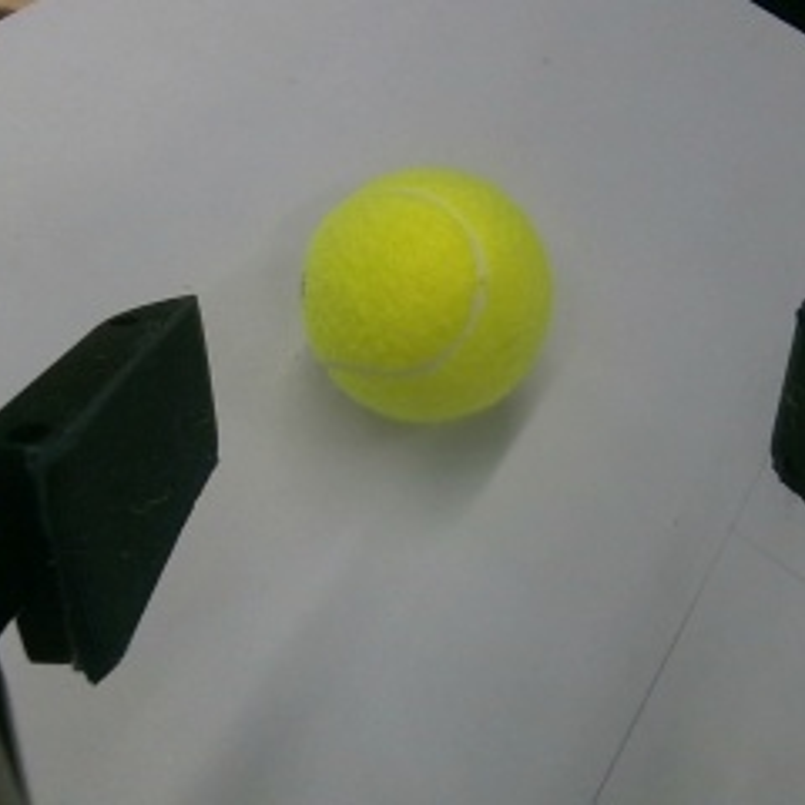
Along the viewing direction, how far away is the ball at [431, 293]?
6.5 in, roughly.
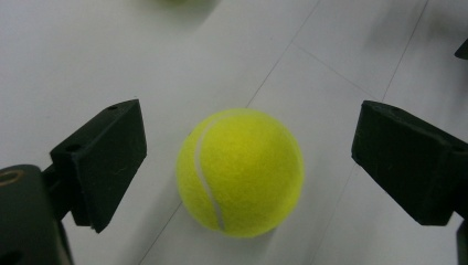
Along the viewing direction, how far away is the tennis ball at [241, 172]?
3.9 in, roughly.
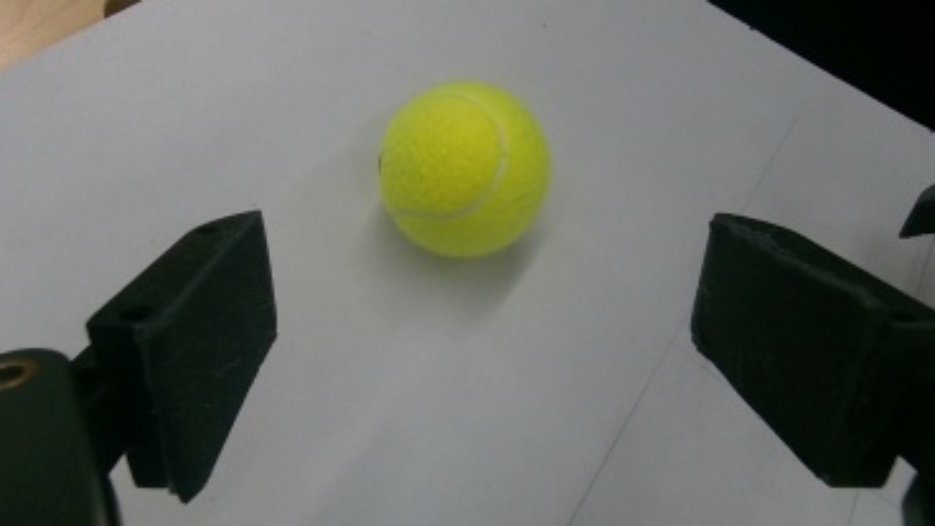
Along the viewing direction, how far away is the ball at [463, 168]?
7.3 in, roughly.
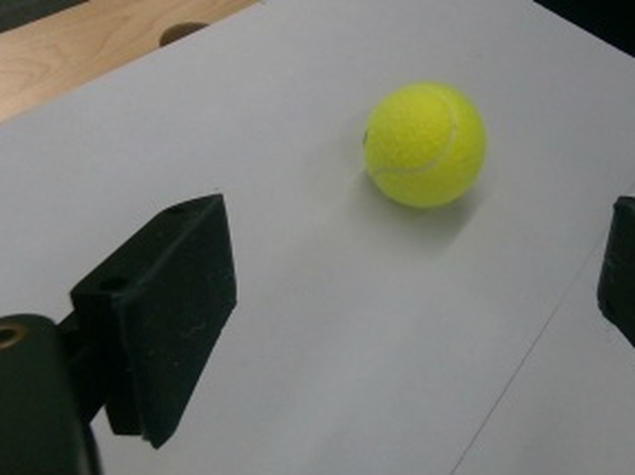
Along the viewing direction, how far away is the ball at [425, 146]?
9.2 in, roughly.
